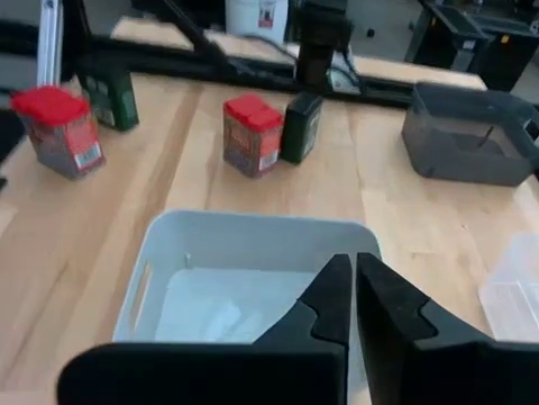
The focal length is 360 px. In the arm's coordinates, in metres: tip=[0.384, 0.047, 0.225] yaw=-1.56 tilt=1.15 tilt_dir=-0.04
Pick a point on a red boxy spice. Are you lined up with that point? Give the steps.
Red boxy spice: at (253, 119)
Spot straight below the gripper: below the image
Gap right in the image ~ -0.067 m
Gap up in the image ~ 0.293 m
Image right, in the arm's axes = (cos(yaw), sin(yaw)) = (cos(-1.56), sin(-1.56)) = (0.011, -1.000)
Image up, in the arm's axes = (-sin(yaw), cos(yaw)) = (1.000, 0.011)
Move = gap right * image right + gap up * image up = -0.067 * (0.011, -1.000) + 0.293 * (1.000, 0.011) = (0.292, 0.070) m
New position = tip + move = (0.384, 0.047) + (0.292, 0.070) = (0.676, 0.117) m
Distance to move = sqrt(0.292**2 + 0.070**2) = 0.300 m
Lined up (within 0.02 m)? 0.300 >= 0.02, so no
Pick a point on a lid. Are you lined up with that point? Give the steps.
Lid: at (46, 102)
Spot straight below the gripper: below the image
Gap right in the image ~ -0.271 m
Gap up in the image ~ 0.263 m
Image right, in the arm's axes = (cos(yaw), sin(yaw)) = (cos(-1.56), sin(-1.56)) = (0.011, -1.000)
Image up, in the arm's axes = (-sin(yaw), cos(yaw)) = (1.000, 0.011)
Move = gap right * image right + gap up * image up = -0.271 * (0.011, -1.000) + 0.263 * (1.000, 0.011) = (0.260, 0.274) m
New position = tip + move = (0.384, 0.047) + (0.260, 0.274) = (0.644, 0.321) m
Distance to move = sqrt(0.260**2 + 0.274**2) = 0.378 m
Lined up (within 0.02 m)? 0.378 >= 0.02, so no
